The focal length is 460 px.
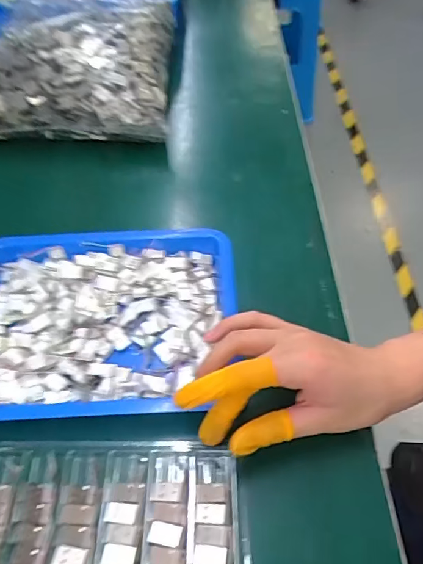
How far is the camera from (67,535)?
0.893ft

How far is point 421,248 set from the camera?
257.8 centimetres

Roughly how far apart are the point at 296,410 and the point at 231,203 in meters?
0.267

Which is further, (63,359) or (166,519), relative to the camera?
(63,359)

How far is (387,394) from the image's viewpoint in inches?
11.63

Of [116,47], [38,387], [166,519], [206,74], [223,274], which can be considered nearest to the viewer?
[166,519]

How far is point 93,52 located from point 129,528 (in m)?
0.470

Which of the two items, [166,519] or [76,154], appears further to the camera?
[76,154]

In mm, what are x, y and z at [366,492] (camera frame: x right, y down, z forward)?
(103, 140, 297)

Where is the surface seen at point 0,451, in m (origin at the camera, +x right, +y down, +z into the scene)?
(-0.146, 0.118, 0.309)

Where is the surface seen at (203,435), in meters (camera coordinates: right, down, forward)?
(-0.005, 0.103, 0.302)

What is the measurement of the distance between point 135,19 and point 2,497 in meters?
0.522

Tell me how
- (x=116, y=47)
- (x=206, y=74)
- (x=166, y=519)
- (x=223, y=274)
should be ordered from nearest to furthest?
1. (x=166, y=519)
2. (x=223, y=274)
3. (x=116, y=47)
4. (x=206, y=74)

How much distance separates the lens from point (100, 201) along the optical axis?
54.8 cm

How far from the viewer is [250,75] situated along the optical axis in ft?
2.071

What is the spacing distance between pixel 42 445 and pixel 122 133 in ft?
1.122

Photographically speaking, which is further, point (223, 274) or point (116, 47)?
point (116, 47)

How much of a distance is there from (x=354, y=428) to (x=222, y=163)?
1.093 feet

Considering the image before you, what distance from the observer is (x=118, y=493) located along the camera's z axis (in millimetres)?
289

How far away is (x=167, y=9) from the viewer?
0.618 meters

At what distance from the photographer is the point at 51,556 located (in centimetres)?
26.5

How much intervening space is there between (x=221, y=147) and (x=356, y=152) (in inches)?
56.47

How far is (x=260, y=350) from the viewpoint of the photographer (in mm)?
301
